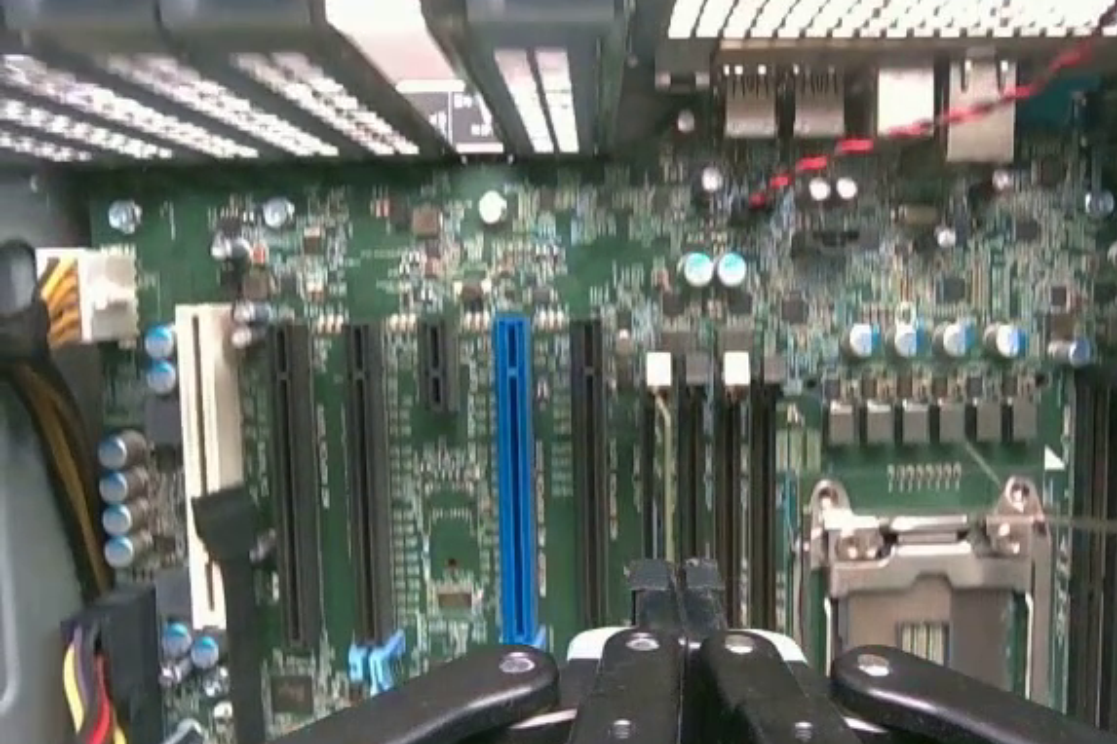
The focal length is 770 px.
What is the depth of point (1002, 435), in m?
0.218
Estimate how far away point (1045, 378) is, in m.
0.221
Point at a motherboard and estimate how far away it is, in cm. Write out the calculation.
Position in the image: (488, 382)
Edge pixels: (102, 481), (1073, 398)
Apparent size = √((1073 − 102)² + (481 − 398)²) = 975 px
Physical size ≈ 27.5 cm
Depth = focal length × physical size / apparent size = 770 × 27.5 / 975 = 21.7 cm
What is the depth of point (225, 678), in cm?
21.9
